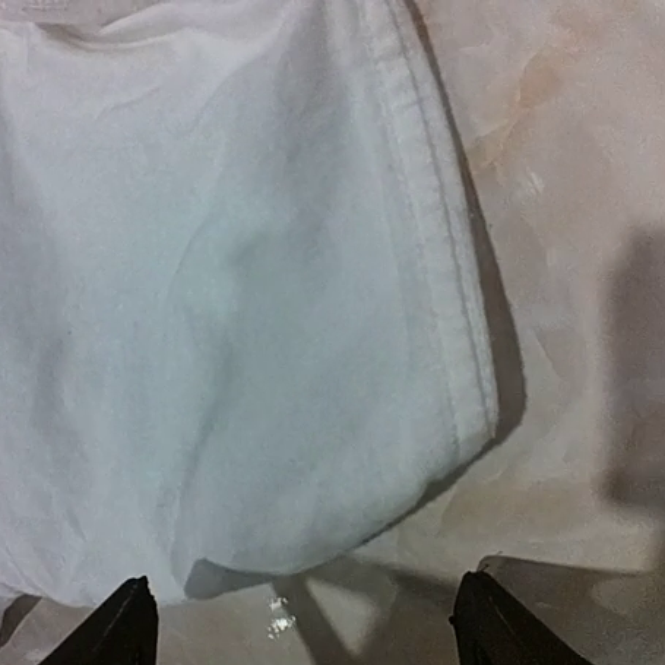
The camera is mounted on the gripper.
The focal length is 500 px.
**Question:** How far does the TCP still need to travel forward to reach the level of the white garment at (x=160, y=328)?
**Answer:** 5 centimeters

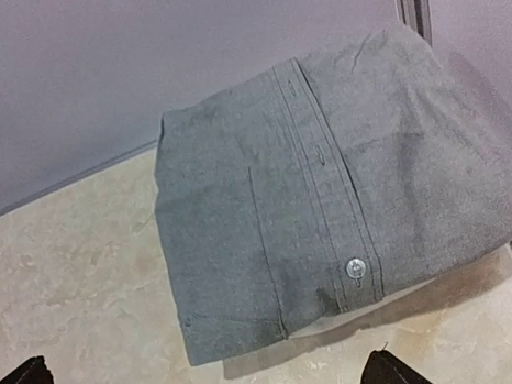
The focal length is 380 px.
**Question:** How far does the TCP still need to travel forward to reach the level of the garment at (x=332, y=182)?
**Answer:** 15 centimeters

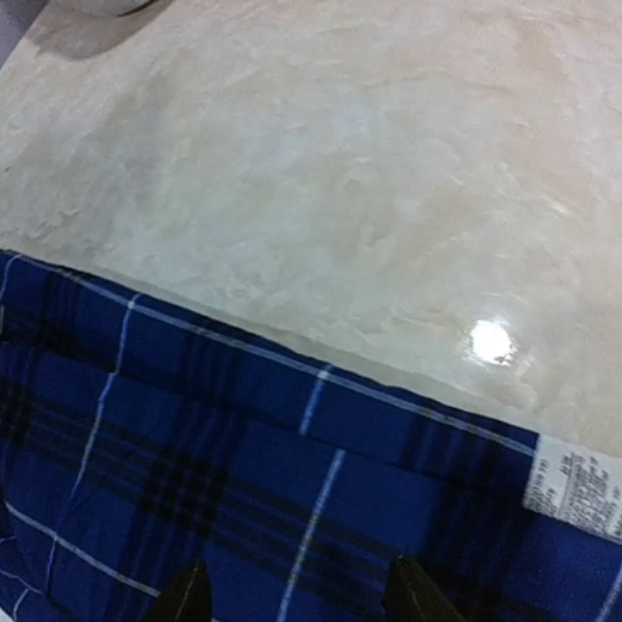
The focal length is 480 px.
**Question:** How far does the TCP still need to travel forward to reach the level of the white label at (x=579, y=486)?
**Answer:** 5 centimeters

